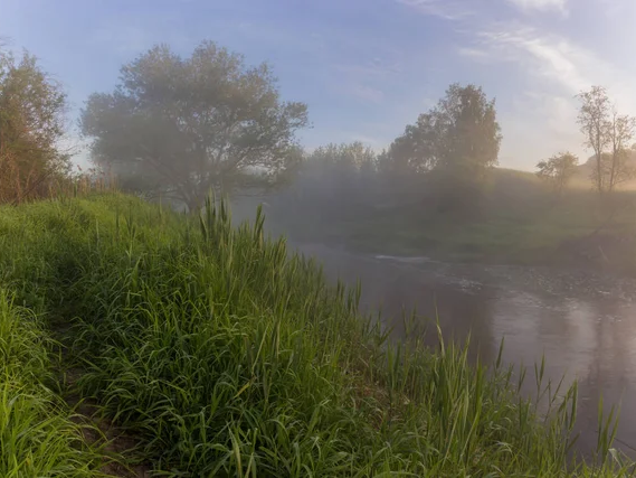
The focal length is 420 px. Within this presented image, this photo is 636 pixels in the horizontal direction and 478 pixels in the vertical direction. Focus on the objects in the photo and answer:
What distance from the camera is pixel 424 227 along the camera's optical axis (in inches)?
1454

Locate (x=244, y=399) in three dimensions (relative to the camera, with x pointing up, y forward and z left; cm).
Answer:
(-114, 300, 53)

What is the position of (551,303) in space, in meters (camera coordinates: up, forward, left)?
(-2.43, 15.83, -8.75)

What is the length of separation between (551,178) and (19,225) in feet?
119

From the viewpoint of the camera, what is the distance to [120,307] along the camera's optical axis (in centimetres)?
382

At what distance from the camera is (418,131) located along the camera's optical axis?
4313cm

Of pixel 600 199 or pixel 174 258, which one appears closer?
pixel 174 258

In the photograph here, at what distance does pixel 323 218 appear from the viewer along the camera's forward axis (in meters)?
49.2

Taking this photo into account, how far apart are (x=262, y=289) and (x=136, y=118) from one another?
25754mm

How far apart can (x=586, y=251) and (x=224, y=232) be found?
83.2 feet

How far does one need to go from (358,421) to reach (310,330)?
133 centimetres

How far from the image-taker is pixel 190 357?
10.4 feet

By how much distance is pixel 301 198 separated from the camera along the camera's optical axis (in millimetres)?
50170

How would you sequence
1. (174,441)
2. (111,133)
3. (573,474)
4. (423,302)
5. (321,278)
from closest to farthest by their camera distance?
(174,441) → (573,474) → (321,278) → (423,302) → (111,133)

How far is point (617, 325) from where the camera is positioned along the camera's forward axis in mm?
12947

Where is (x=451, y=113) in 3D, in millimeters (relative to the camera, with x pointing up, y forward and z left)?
(11946, 40184, -12680)

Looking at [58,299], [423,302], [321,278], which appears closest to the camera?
[58,299]

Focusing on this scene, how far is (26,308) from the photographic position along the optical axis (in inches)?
142

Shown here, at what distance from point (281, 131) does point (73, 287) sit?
25032 mm

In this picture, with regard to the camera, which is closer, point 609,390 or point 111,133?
point 609,390

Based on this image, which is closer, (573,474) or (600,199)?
(573,474)

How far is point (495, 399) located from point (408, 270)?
19.4 m

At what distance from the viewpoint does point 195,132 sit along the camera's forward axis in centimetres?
2820
